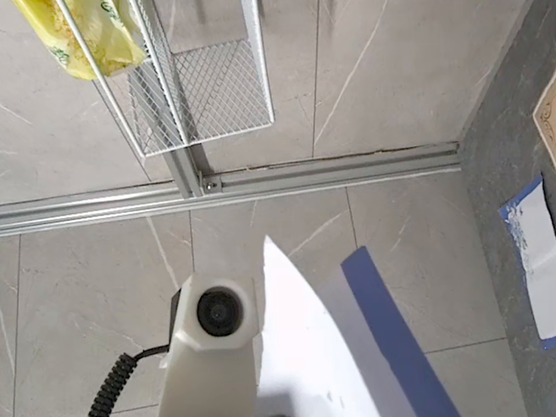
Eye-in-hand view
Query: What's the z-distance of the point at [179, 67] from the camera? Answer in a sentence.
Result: The range from the camera to the point at [179, 67] is 57.4 centimeters.
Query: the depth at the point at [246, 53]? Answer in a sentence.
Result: Relative to the camera, the point at [246, 53] sits at a depth of 57.5 centimeters.
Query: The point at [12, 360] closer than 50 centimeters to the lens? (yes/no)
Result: No
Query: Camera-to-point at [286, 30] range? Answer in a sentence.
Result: The point at [286, 30] appears at a camera distance of 61.8 centimeters.
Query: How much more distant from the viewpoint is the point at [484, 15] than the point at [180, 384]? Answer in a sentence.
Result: The point at [484, 15] is more remote from the camera than the point at [180, 384] by 36.2 centimeters.
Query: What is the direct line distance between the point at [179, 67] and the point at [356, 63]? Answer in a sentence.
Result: The point at [179, 67] and the point at [356, 63] sit about 22.1 centimeters from each other.
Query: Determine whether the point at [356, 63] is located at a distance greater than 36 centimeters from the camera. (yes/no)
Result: Yes
